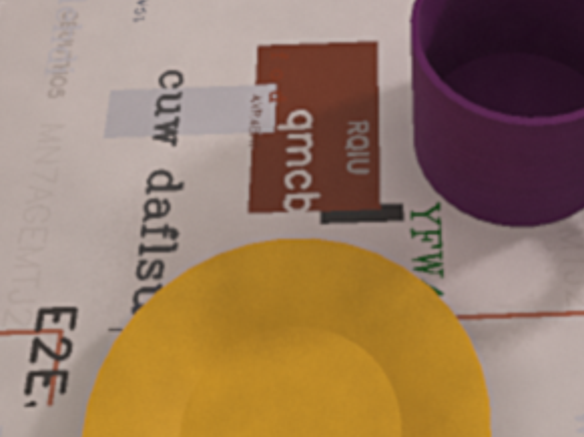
[request] What is the distance between the camera and the mug at (534, 61)? No need to be exact.
[reply] 46 cm.
[request] Along the viewing direction, how far away is pixel (458, 195)? No need to be exact.
[reply] 43 cm.
[request] Kindly provide the distance between the plate at (285, 429) and the mug at (534, 61). No need to be exact.
[reply] 19 cm.
[request] what depth is the plate at (285, 429) at
No need to be exact.
[reply] 40 cm.
[request] When you look at this photo, can you tell me which of the two, pixel (380, 421) or pixel (476, 59), is positioned farther away from the camera that took it?
[reply] Pixel (476, 59).
[request] Please tell me the depth of pixel (35, 331) as seen from the camera. No need to be exact.
[reply] 43 cm.
[request] Roughly how far is pixel (458, 195) from pixel (514, 347) in the actual scene? No need to be exact.
[reply] 6 cm.
